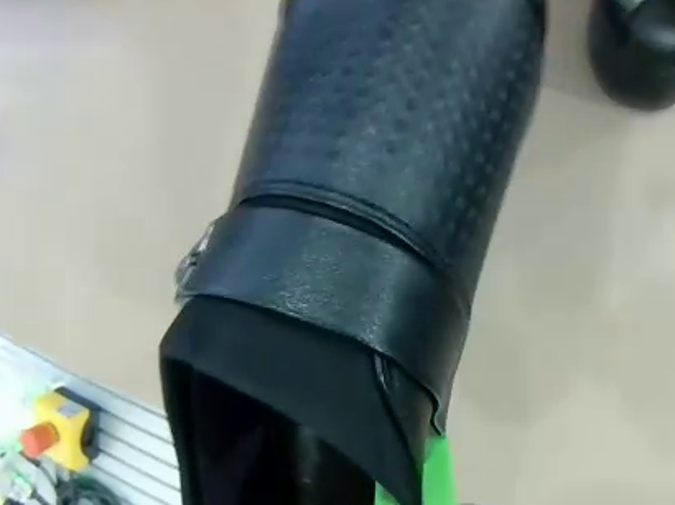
How far away from the viewer does the spot at (229, 10) sit, in centimetres? A rough figure will do. -> 44
From the camera, how far is the spot at (529, 366), in centimetres? A rough figure will do. -> 38
In this picture, how far from the camera is the held shoe at (377, 145), in centimetres? A rough figure will do. -> 12
Checking: how far is the held shoe at (377, 145) from the spot at (601, 37), in centimetres? A rough figure will do. -> 24
Tell me the distance between the spot at (529, 366) and the spot at (504, 45). Answer in centimetres. A rough figure will do. -> 29
i need the depth for the spot at (601, 37)
Answer in centimetres. A rough figure will do. -> 29
